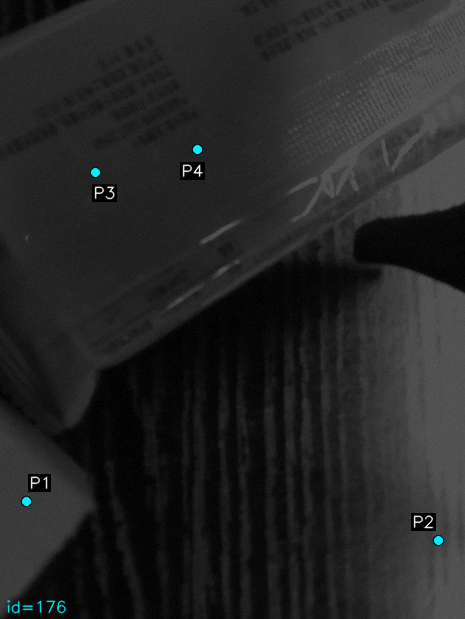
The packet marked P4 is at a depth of 0.102 meters.
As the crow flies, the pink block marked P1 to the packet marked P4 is 0.059 meters.
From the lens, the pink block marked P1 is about 0.076 meters away.
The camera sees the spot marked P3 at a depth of 0.098 meters.
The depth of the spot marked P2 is 0.129 meters.
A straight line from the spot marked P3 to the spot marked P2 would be 0.099 meters long.
